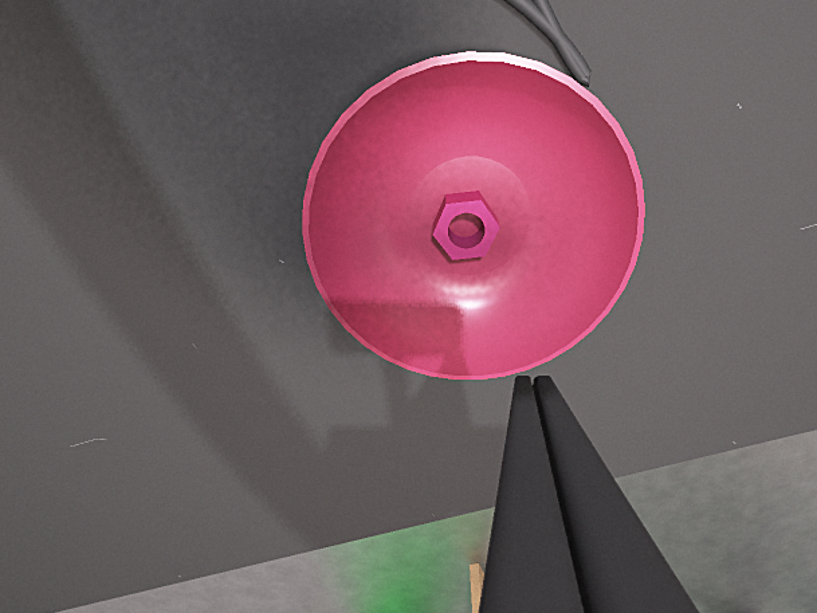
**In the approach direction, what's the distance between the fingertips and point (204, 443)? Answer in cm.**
17.9

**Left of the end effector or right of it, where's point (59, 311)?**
left

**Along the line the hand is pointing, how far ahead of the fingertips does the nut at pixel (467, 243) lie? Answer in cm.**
16.6

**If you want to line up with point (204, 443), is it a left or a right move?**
left

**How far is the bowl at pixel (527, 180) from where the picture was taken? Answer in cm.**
25.9

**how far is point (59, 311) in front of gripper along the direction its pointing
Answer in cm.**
17.5

